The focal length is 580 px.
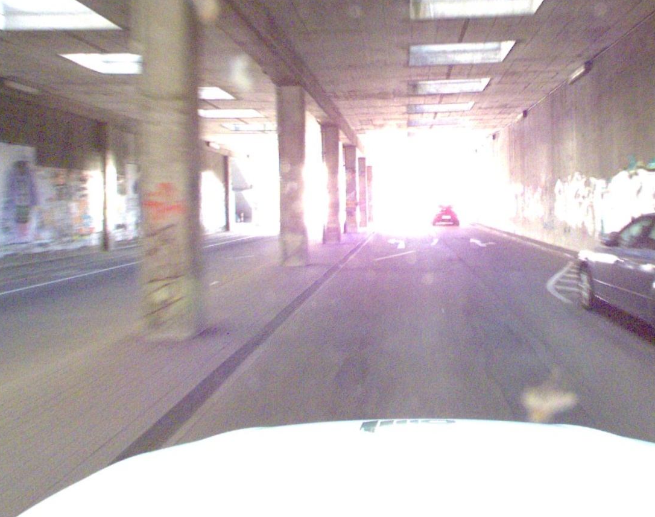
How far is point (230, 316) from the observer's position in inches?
302

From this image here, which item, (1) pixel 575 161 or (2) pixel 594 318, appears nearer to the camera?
(2) pixel 594 318

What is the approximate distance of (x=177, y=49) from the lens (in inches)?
252

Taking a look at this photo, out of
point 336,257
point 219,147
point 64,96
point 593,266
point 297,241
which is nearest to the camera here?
point 593,266

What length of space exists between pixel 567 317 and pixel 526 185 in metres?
16.1

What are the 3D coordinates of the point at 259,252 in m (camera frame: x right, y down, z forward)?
(-2.00, -0.22, 19.01)

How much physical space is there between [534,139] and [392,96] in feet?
20.2

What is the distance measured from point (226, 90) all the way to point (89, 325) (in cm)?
1061

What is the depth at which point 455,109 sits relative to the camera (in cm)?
2136

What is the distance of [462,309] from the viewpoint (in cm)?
804

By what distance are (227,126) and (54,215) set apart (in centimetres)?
869

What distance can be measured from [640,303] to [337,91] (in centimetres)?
1273

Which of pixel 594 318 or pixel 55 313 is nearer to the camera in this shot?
pixel 594 318

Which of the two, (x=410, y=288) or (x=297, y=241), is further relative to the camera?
(x=297, y=241)

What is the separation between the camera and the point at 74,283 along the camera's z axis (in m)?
13.5

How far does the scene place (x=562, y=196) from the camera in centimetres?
1703

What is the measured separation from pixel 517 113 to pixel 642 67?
11967mm

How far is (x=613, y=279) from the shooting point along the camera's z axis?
6611mm

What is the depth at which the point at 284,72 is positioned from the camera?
39.5 feet

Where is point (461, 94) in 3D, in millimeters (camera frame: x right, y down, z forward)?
(4376, -5165, 17867)

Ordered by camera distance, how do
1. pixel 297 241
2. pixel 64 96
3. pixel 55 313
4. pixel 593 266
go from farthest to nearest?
pixel 64 96 > pixel 297 241 > pixel 55 313 > pixel 593 266

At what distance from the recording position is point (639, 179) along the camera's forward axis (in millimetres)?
11188

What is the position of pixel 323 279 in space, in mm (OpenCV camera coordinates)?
(14, 378, 11788)
